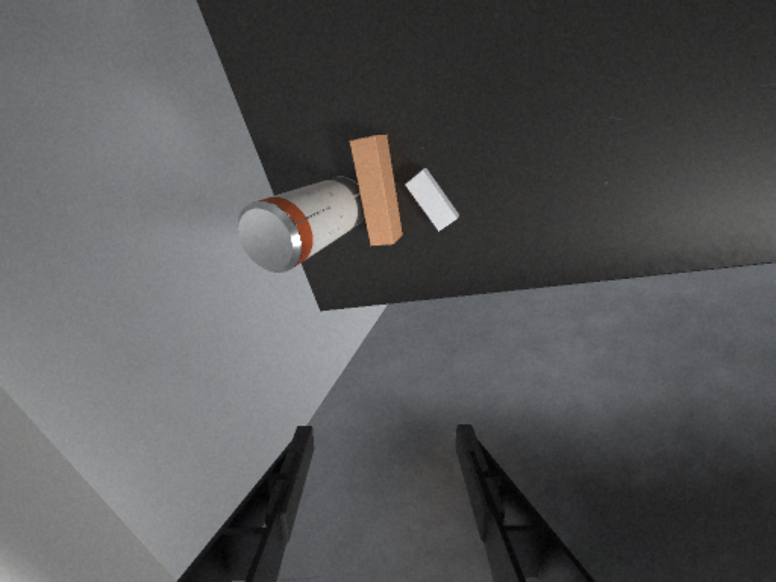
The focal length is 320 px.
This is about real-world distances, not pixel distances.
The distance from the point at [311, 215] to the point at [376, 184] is 8 cm.
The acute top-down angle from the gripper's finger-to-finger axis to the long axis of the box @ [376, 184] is 80 deg.
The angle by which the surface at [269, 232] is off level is 0 deg.
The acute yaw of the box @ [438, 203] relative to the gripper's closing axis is 50 deg.
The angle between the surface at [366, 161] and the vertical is 90 deg.
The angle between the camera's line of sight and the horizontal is 57 deg.
